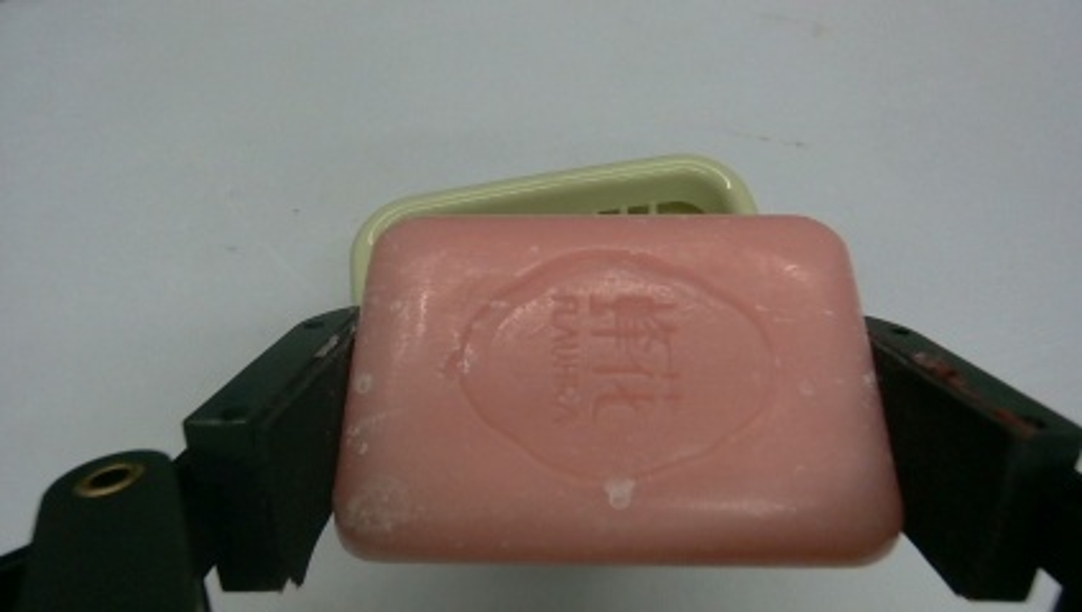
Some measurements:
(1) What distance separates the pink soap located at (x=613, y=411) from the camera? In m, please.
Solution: 0.074 m.
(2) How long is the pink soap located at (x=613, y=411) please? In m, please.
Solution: 0.073 m or so.
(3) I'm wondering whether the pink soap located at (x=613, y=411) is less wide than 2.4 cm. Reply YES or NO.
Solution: NO
